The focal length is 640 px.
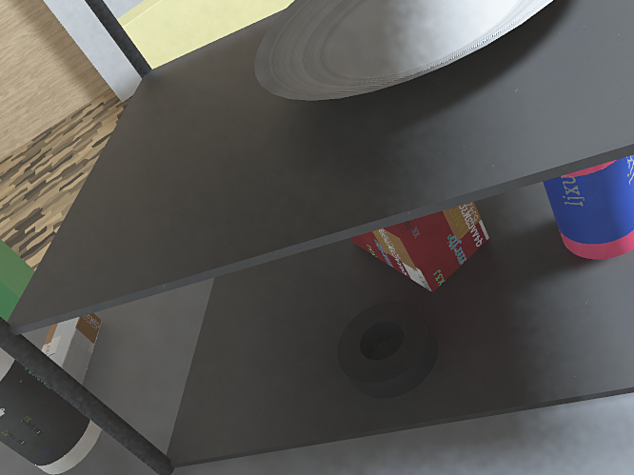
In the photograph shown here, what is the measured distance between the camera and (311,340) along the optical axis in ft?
1.63

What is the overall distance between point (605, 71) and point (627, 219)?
147 millimetres

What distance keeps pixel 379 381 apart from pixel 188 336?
223 millimetres

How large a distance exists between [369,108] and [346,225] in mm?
94

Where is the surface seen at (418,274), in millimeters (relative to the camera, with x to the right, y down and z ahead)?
(73, 27, 469)

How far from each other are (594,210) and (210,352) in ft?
1.03

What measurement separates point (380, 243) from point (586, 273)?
0.475 feet

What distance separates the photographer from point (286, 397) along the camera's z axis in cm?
46.8

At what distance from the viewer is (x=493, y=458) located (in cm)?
37.4

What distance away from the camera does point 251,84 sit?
463mm

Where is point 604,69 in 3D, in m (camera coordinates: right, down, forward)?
(0.130, -0.076, 0.292)

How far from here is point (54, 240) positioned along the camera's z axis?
432mm

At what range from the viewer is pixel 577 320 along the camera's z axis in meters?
0.40

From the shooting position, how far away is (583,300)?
0.41 meters

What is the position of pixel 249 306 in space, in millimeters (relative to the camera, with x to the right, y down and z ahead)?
(-58, 60, 557)

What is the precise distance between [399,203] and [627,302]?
0.632 feet

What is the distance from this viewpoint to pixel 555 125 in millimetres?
281

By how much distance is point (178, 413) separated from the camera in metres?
0.51
